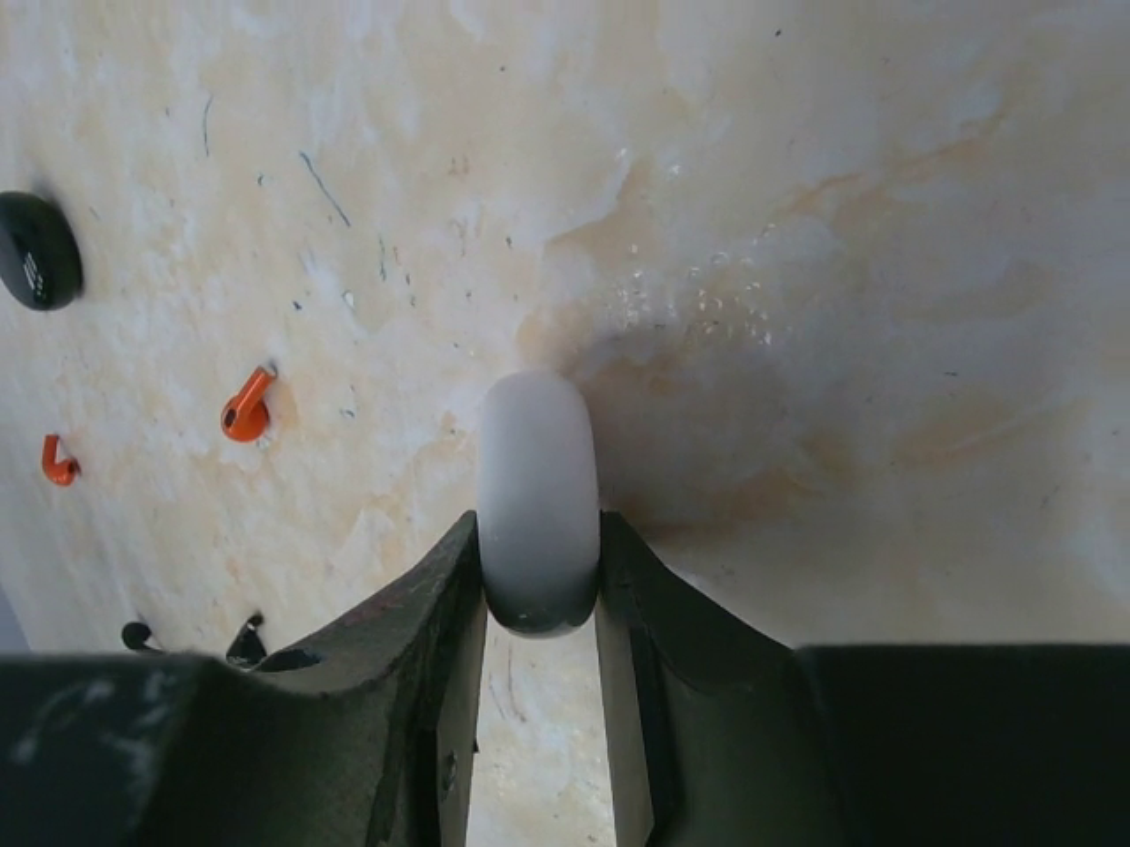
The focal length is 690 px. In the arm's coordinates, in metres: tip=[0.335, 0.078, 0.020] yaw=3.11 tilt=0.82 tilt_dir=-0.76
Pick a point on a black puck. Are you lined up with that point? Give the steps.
Black puck: pixel (41, 265)
Where the gripper would land if lowered straight down: (575, 506)
Error right in the image ≈ -0.256 m
Error up in the image ≈ 0.033 m
Image right, in the arm's axes = (cos(yaw), sin(yaw)) = (cos(3.11), sin(3.11)) = (-1.000, 0.032)
Image up, in the arm's axes = (-sin(yaw), cos(yaw)) = (-0.032, -1.000)
Move = error right × image right + error up × image up = -0.256 × (-1.000, 0.032) + 0.033 × (-0.032, -1.000) = (0.255, -0.041) m
Target = tip + move = (0.335, 0.078) + (0.255, -0.041) = (0.590, 0.037) m
Length of the move = √(0.255² + (-0.041)²) = 0.258 m
Lined up (within 0.02 m)? 0.258 ≥ 0.02, so no
